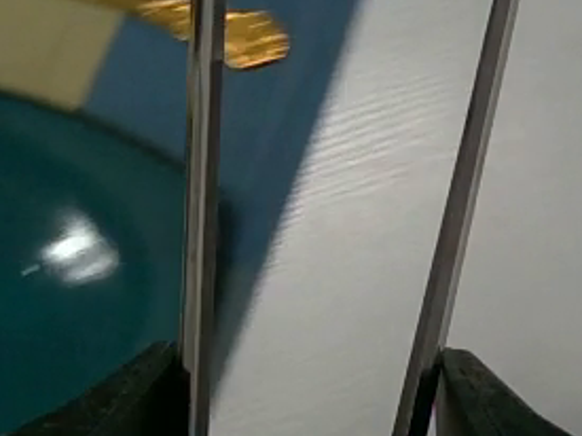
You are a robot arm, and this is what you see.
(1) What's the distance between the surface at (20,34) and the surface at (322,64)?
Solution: 0.147 m.
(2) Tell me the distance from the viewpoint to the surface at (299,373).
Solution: 0.387 m.
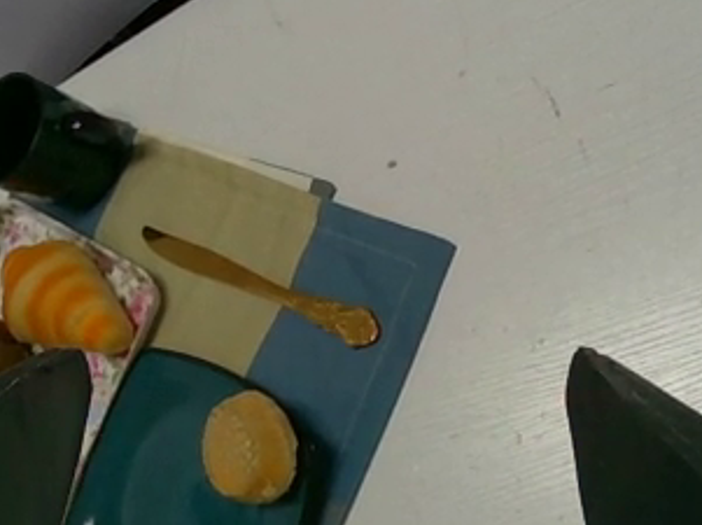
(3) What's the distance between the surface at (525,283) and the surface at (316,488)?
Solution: 0.181 m.
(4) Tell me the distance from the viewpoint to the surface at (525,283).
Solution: 0.532 m.
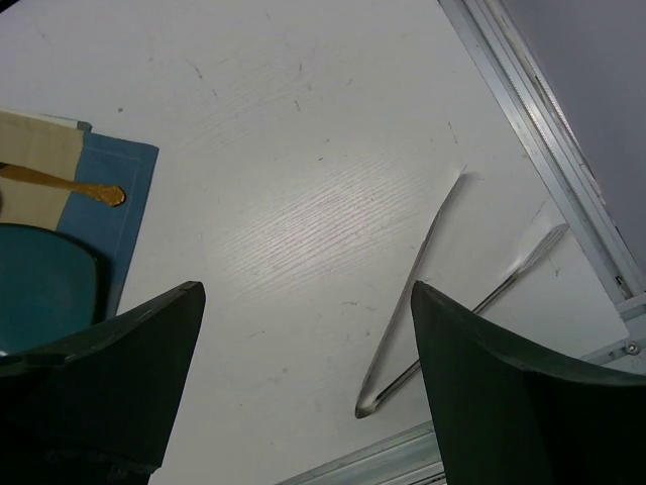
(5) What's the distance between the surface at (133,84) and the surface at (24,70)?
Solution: 0.169 m.
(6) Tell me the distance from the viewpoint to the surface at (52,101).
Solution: 0.513 m.
